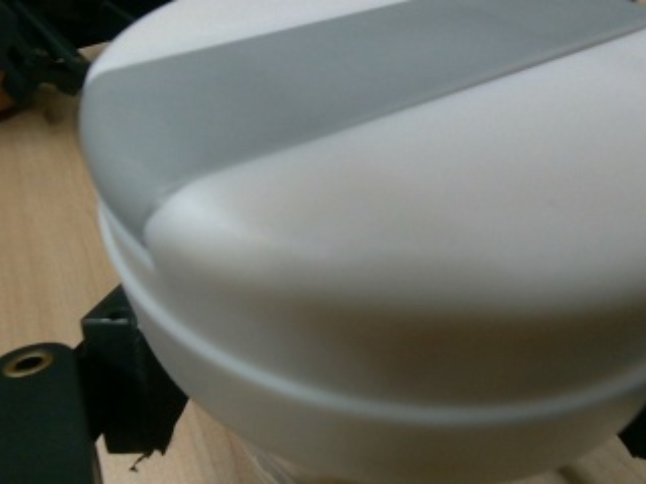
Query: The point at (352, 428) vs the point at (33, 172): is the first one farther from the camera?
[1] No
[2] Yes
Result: 1
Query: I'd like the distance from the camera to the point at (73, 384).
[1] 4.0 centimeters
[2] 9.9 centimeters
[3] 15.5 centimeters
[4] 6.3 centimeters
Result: 4
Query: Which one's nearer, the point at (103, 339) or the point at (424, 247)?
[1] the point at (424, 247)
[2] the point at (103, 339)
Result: 1
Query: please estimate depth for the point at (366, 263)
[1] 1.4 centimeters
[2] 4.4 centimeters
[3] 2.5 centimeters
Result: 2
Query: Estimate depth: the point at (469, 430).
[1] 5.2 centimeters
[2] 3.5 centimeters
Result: 1
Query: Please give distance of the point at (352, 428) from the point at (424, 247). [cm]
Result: 2.4 centimeters
